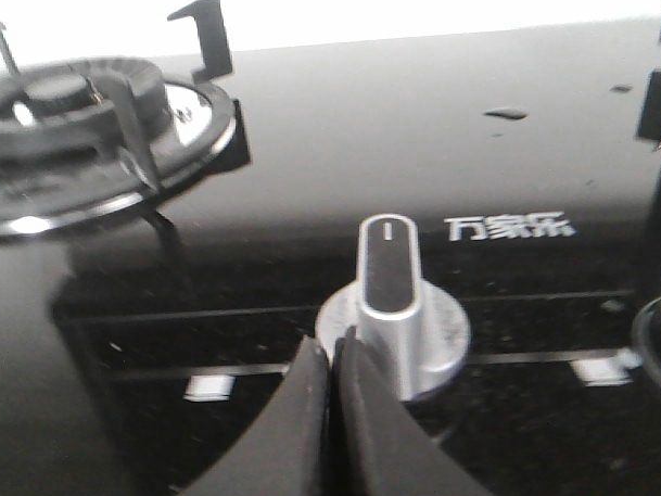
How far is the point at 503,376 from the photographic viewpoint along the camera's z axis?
0.159 m

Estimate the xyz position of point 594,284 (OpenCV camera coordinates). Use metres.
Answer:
(0.091, 0.013, 0.187)

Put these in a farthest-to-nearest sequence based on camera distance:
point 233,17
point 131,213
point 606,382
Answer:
1. point 233,17
2. point 131,213
3. point 606,382

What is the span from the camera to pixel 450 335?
0.149 metres

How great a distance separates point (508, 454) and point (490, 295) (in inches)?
2.36

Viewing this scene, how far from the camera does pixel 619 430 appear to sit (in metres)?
0.142

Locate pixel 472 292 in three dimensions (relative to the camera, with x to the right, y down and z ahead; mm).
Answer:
(50, 15, 188)

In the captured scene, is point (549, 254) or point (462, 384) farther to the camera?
point (549, 254)

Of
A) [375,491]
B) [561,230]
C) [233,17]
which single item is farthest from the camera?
[233,17]

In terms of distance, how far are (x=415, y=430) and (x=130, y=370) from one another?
12.1 cm

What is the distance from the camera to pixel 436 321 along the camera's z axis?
152mm

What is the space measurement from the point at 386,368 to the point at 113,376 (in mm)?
92

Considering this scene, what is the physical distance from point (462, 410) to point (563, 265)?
0.252 ft

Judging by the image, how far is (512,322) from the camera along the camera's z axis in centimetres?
17.5

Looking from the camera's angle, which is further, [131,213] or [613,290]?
[131,213]

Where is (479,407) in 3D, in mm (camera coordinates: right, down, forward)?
(41, 44, 151)

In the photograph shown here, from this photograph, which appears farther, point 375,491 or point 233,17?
point 233,17

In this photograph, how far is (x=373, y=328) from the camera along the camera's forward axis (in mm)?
127

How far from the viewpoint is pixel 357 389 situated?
91mm

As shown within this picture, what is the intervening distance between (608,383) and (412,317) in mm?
69

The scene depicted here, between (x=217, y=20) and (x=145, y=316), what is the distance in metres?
0.220

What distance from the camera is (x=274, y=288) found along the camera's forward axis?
19.9cm

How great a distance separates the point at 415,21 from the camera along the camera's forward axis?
0.505m
